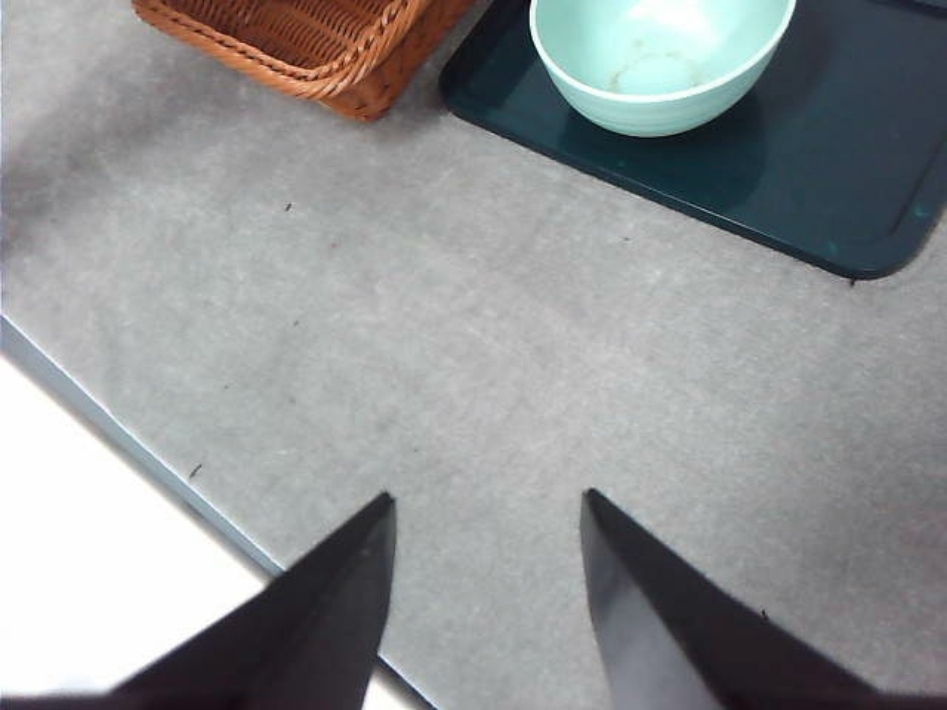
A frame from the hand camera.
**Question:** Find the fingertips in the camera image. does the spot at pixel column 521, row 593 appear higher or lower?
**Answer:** lower

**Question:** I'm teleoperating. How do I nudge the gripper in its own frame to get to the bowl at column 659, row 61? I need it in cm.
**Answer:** right by 9.4 cm, then up by 8.8 cm, then forward by 29.2 cm

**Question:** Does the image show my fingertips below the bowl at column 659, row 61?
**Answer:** yes

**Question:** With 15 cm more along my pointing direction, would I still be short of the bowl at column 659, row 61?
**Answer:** yes

